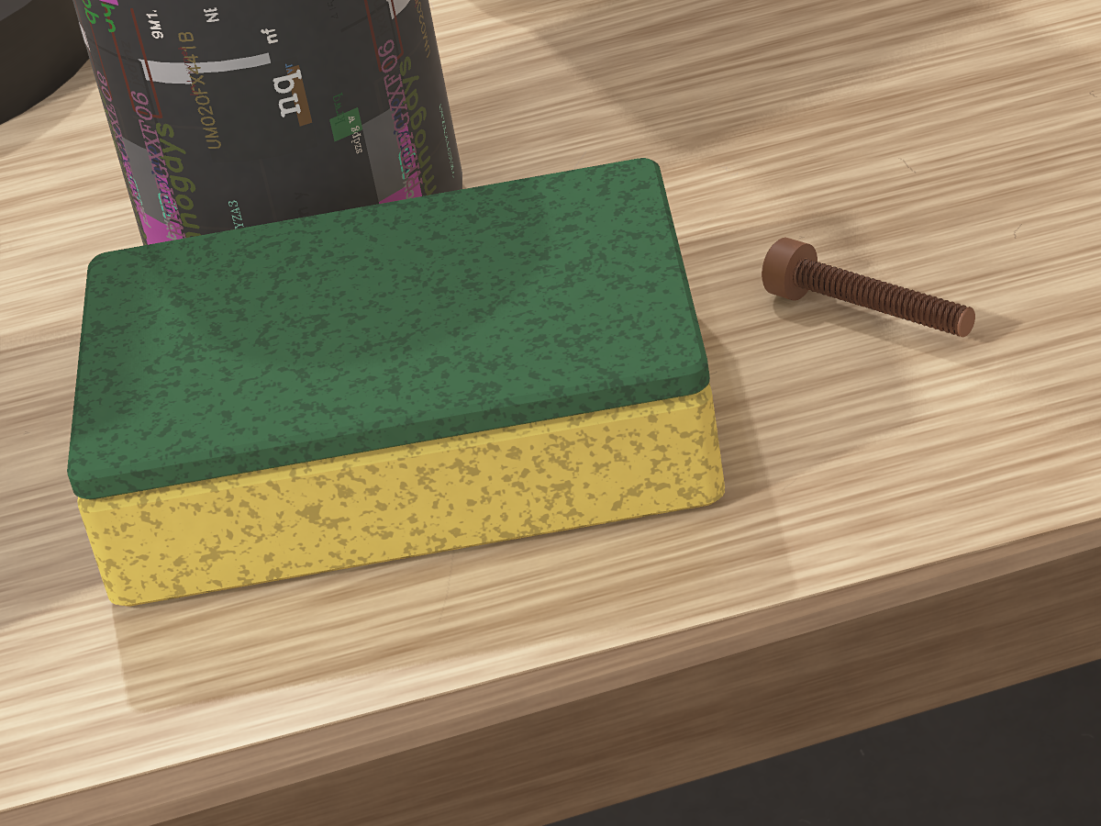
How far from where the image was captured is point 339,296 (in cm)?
46.8

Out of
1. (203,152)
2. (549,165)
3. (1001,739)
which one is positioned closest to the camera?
(203,152)

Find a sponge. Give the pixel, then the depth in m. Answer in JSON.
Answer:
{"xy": [389, 384], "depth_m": 0.444}

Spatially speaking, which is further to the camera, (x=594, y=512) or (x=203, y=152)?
(x=203, y=152)

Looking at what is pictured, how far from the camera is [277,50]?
0.487 meters

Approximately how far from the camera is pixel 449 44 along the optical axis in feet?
1.991

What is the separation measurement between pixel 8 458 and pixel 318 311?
0.249ft

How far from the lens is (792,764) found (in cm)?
140.6

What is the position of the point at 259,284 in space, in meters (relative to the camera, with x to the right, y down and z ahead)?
(-0.054, -0.024, 0.476)

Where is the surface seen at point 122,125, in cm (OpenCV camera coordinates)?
(-8.5, -5.7, 51.1)

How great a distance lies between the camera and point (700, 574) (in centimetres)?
44.0

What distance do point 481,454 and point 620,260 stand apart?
4.9 cm

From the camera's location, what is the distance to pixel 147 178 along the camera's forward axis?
0.514 m

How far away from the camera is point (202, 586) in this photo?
0.452 metres

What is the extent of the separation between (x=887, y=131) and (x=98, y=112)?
0.618 feet

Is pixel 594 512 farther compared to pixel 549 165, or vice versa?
pixel 549 165

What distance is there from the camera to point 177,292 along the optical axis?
18.81 inches

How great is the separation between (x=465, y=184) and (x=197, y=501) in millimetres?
137
